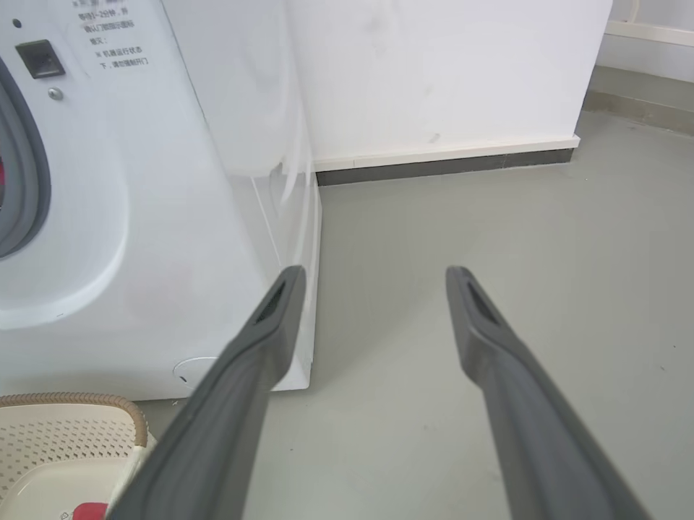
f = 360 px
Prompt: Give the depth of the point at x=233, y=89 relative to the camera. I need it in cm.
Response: ~31.3 centimetres

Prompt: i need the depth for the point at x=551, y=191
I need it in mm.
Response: ~836 millimetres

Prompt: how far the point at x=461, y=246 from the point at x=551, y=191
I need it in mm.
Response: ~308 millimetres

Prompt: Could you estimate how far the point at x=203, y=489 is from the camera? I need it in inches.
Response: ~2.2 inches

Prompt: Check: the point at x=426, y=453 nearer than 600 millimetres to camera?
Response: Yes

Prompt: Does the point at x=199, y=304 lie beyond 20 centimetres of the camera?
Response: Yes

